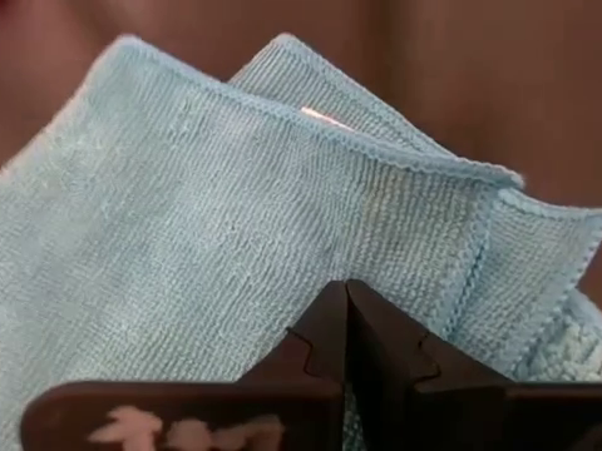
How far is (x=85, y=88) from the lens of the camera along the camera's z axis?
0.15 metres

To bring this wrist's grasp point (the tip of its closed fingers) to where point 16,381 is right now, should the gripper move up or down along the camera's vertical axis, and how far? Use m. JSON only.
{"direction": "down", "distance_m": 0.028}

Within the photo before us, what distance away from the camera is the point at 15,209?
5.52 inches

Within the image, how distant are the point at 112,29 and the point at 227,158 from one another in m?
0.10

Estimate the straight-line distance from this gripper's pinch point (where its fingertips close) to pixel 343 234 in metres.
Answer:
0.02

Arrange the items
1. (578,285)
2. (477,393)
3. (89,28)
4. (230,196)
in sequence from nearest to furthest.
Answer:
(477,393), (578,285), (230,196), (89,28)

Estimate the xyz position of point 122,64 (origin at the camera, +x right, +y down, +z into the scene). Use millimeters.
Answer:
(-64, -58, 145)

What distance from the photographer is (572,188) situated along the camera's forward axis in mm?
110

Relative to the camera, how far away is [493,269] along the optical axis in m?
0.10

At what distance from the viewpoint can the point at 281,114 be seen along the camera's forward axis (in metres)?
0.13

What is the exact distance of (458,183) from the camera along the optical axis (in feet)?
0.35

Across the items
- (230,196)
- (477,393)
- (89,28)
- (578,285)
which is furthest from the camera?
(89,28)

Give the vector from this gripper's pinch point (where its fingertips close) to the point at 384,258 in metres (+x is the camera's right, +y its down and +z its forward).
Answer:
(0.011, -0.010, 0.000)

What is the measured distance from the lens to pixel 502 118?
0.401 feet

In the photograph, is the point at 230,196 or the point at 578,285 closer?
the point at 578,285

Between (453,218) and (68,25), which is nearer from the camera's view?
(453,218)

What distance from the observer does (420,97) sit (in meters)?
0.13

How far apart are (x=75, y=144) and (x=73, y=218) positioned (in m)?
0.03

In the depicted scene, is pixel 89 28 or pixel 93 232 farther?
pixel 89 28

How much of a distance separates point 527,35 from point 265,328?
0.410ft

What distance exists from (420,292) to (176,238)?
0.07 metres

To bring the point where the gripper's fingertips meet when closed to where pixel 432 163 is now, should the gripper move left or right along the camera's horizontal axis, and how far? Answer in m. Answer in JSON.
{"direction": "right", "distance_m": 0.024}

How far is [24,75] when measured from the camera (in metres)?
0.17

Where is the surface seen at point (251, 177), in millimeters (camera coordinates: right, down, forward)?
(-15, -15, 125)

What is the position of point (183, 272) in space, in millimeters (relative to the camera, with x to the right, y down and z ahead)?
(-35, 14, 121)

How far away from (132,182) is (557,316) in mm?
129
